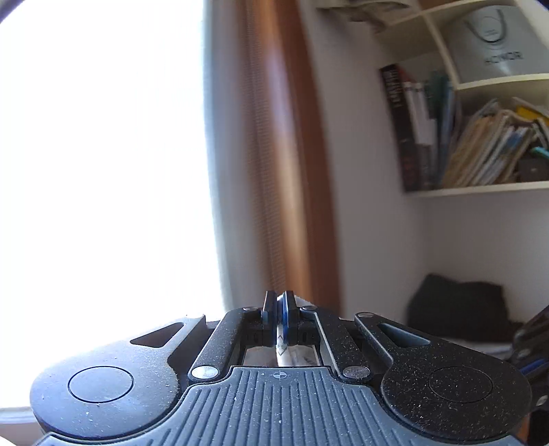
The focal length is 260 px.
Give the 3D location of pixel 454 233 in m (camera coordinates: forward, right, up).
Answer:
(0.754, 0.604, 0.005)

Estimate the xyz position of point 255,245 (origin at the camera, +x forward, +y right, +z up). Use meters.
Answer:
(0.461, -0.047, -0.020)

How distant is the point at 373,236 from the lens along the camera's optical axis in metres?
0.538

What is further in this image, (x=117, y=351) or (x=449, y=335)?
(x=449, y=335)

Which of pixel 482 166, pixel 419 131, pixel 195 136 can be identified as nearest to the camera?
pixel 195 136

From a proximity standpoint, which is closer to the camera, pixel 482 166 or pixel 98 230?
pixel 98 230

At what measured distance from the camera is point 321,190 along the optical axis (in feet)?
1.339

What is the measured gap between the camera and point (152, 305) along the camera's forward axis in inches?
14.48

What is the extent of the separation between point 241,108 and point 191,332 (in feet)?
1.512

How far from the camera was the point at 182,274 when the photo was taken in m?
0.407

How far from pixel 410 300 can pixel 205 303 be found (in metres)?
0.543

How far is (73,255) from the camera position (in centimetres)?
29.0

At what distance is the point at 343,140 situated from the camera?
0.491 metres

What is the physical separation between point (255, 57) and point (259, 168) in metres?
0.237

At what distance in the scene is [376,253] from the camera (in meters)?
0.543

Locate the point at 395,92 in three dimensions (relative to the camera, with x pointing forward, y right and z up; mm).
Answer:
(598, 324, 401)

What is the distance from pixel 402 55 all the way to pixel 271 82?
60.4cm

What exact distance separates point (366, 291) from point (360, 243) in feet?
0.340

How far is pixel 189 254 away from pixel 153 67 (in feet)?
1.229

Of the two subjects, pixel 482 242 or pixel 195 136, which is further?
pixel 482 242

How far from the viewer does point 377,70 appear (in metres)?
0.604

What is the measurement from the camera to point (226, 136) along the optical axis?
17.10 inches

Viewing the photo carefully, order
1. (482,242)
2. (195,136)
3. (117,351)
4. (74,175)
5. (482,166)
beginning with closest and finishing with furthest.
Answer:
(117,351) < (74,175) < (195,136) < (482,166) < (482,242)
